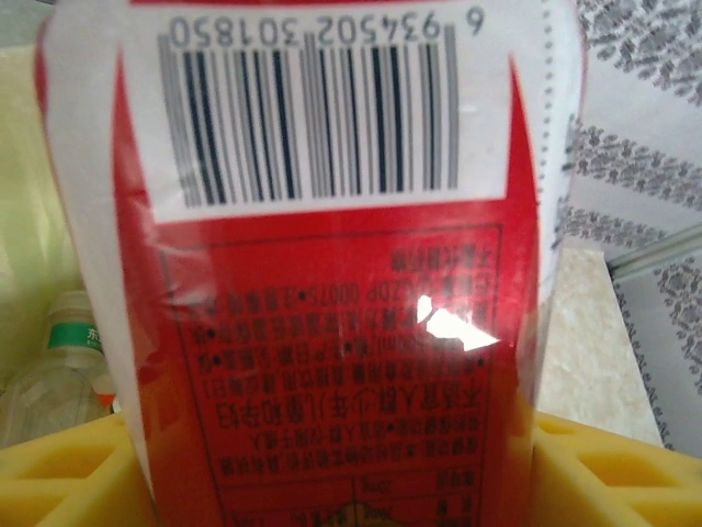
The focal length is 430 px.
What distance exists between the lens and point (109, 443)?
0.234ft

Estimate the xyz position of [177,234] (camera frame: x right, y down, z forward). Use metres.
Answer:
(-0.019, -0.004, 0.050)

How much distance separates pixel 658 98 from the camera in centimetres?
43.2

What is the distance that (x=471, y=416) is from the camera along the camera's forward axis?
0.196 feet

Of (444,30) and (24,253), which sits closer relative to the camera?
(444,30)

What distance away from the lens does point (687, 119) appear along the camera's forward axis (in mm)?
465

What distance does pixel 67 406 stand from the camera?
27.1cm

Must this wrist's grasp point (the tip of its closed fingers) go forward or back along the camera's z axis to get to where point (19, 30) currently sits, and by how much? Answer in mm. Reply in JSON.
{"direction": "forward", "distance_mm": 67}

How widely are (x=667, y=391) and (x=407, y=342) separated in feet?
3.001

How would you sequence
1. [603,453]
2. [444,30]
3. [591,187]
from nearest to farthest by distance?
[444,30]
[603,453]
[591,187]

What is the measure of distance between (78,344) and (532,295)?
330mm

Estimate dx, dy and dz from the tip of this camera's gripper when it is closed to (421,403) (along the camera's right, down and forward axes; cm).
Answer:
(1.0, -1.6, -3.6)

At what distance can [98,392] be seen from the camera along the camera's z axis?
265mm

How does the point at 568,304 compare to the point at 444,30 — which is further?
the point at 568,304

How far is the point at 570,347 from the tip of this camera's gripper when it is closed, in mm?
685

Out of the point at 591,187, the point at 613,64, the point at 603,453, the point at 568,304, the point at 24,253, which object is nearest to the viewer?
the point at 603,453

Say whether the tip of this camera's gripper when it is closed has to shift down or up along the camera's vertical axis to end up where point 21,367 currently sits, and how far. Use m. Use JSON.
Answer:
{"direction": "down", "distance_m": 0.038}

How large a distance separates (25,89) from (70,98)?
16.8cm

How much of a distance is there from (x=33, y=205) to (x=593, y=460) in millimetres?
261

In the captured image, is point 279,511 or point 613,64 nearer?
point 279,511

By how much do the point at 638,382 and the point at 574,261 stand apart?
22.4cm

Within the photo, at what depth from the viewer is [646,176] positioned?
22.27 inches

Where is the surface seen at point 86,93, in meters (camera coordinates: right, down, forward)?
(-0.027, -0.018, 0.046)

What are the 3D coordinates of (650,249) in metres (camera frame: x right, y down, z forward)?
(0.558, -0.031, 0.775)

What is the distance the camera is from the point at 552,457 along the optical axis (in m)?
0.068

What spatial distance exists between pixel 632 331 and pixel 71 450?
0.956 meters

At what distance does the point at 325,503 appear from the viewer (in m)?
0.061
